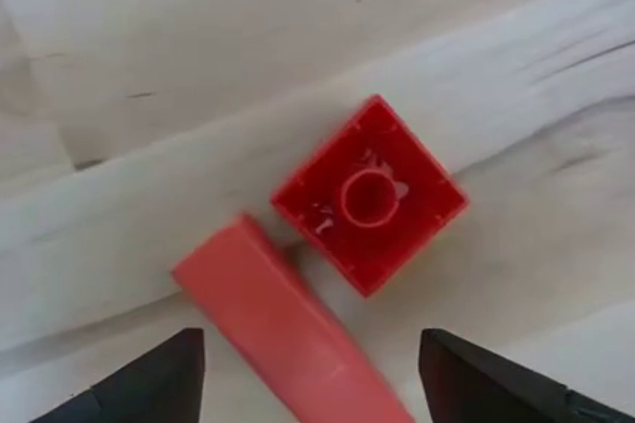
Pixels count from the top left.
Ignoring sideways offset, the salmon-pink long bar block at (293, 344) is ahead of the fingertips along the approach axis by 10 mm.
